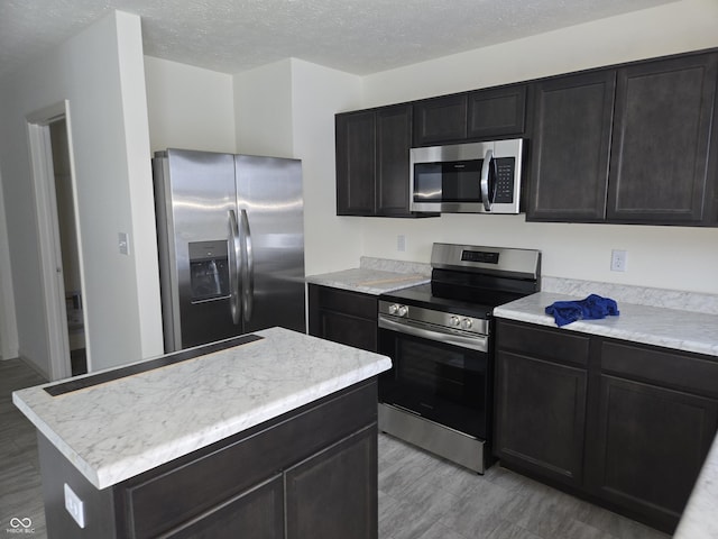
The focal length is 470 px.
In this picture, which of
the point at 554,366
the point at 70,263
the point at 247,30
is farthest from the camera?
the point at 70,263

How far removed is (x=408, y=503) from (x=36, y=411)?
1825 millimetres

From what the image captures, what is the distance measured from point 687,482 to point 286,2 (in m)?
2.92

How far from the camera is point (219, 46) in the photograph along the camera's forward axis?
3.11 metres

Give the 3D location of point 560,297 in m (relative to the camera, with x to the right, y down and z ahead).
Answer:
(1.20, 0.16, 2.82)

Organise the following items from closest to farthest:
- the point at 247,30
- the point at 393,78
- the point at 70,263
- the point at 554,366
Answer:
the point at 554,366
the point at 247,30
the point at 393,78
the point at 70,263

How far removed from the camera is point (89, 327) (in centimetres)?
320

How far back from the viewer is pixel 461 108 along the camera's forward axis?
2.88 metres

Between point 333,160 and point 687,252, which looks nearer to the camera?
point 687,252

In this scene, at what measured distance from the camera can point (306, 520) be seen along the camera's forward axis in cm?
148

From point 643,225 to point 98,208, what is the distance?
3.08 meters

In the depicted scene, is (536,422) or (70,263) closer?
(536,422)

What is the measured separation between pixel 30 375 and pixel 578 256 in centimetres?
455

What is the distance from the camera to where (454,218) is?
340 centimetres

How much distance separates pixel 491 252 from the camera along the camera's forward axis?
3.15 metres

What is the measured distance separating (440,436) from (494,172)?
158cm

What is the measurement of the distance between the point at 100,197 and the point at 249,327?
3.96 feet

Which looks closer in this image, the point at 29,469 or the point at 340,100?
the point at 29,469

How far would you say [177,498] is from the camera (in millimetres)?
1146

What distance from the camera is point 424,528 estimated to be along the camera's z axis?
2.26 meters

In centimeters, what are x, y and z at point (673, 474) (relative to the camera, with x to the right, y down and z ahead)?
(138, 90, 208)

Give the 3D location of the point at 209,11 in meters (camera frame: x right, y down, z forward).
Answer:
(-0.80, -1.37, 2.51)

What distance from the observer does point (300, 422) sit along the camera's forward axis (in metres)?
1.42
